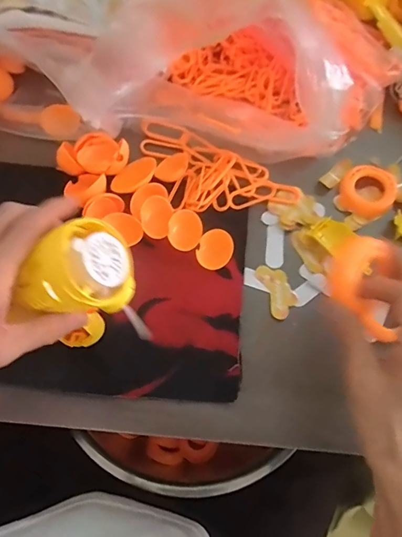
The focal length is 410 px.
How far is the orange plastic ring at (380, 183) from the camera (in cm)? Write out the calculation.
Edge pixels: (338, 192), (397, 192)
Physical size ≈ 6.4 cm
Size in the image = 397 − 338 = 59 px
Distance = focal length × physical size / size in the image = 410 × 6.4 / 59 = 44.5 cm
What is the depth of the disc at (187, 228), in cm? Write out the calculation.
Edge pixels: (185, 209), (185, 251)
Physical size ≈ 4.3 cm
Size in the image = 251 − 209 = 42 px
Distance = focal length × physical size / size in the image = 410 × 4.3 / 42 = 42.0 cm
